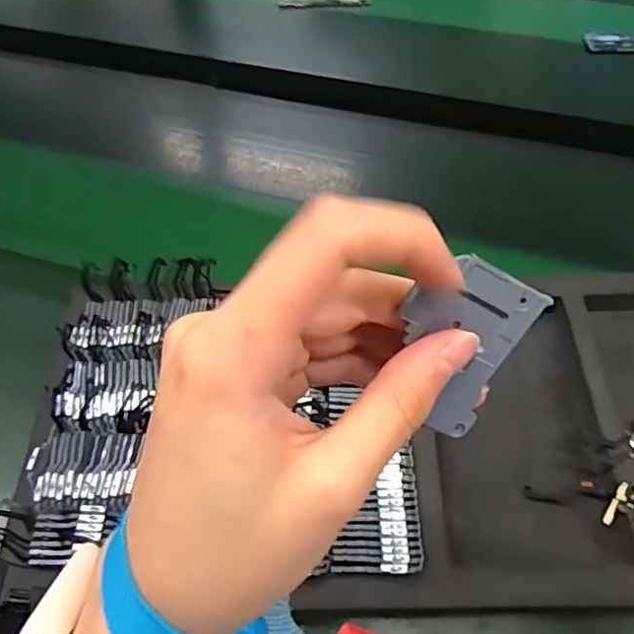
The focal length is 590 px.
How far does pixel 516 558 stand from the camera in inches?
12.82

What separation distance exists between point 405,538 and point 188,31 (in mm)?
865

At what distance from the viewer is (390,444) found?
0.469ft

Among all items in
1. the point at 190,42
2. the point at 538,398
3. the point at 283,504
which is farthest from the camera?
the point at 190,42

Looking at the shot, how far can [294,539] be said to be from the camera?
0.135 meters

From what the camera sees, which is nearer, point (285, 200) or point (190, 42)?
point (285, 200)

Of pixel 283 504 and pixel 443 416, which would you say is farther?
pixel 443 416

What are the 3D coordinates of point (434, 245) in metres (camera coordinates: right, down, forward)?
(0.027, -0.016, 0.132)

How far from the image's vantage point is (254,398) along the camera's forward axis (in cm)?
12.8

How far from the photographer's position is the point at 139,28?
134.5 centimetres

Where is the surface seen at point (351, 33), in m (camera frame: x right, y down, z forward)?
(0.057, -0.459, 0.955)

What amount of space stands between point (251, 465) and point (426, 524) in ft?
0.741

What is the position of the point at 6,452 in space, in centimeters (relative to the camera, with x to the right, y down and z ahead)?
(-21.4, 9.3, 40.3)

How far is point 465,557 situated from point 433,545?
2.1 centimetres

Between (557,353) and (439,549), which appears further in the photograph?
(557,353)

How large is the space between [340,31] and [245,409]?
3.129 ft

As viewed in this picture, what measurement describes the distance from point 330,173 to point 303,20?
0.493 metres

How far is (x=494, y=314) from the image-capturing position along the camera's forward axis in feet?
0.515

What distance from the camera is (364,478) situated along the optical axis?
0.463 feet

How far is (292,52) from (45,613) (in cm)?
93.6

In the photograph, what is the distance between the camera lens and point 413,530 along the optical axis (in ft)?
1.046

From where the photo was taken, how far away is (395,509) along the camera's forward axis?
32.0 centimetres

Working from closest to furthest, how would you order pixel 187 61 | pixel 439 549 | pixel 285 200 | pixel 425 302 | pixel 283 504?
pixel 283 504
pixel 425 302
pixel 439 549
pixel 285 200
pixel 187 61
